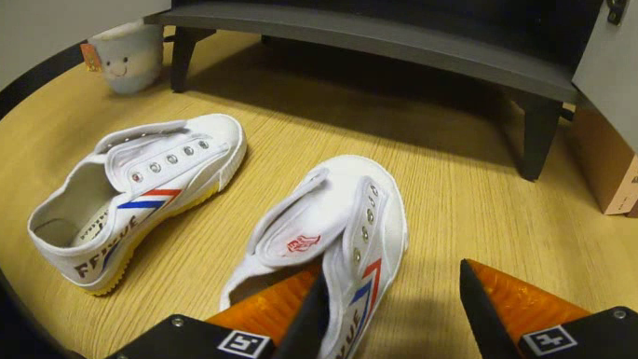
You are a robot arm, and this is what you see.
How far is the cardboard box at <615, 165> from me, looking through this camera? About 0.200 m
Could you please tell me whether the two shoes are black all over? No, they're mostly white.
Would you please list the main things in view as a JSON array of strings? ["shoes", "gripper fingers", "dark cabinet with legs", "cup with a smiling face", "cardboard box", "wood-grain surface"]
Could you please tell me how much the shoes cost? I'm sorry, but the price of the shoes can't be told from this photo.
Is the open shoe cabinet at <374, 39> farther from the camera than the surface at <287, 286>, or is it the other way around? The open shoe cabinet at <374, 39>
